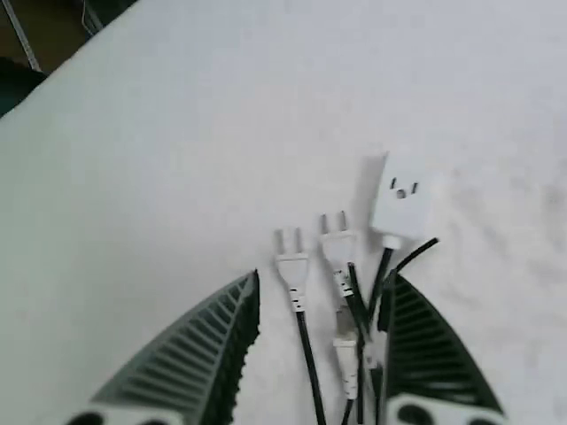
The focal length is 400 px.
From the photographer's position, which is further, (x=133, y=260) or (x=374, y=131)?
(x=133, y=260)

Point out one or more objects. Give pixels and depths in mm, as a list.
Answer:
- small white socket [403, 199]: 244 mm

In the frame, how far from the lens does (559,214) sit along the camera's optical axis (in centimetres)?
22.1

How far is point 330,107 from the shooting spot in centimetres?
26.6

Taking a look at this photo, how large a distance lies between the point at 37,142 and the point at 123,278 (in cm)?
14.3

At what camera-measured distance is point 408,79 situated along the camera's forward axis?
253 millimetres

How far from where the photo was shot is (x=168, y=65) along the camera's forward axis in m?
0.307

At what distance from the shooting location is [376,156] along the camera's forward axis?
0.834ft

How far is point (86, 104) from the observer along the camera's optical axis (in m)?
0.327

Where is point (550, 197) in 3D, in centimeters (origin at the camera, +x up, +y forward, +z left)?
(0.9, 22.3, -14.8)

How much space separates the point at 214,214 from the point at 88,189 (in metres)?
0.113

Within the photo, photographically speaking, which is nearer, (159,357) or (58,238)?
(159,357)

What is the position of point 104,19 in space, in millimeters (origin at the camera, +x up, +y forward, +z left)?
(632, 1303, 582)

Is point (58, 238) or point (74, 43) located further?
point (74, 43)

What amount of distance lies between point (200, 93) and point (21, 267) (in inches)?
8.15

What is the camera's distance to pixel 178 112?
30.1 cm

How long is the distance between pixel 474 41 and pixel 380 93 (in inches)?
2.44

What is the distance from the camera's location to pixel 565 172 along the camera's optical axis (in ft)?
0.726
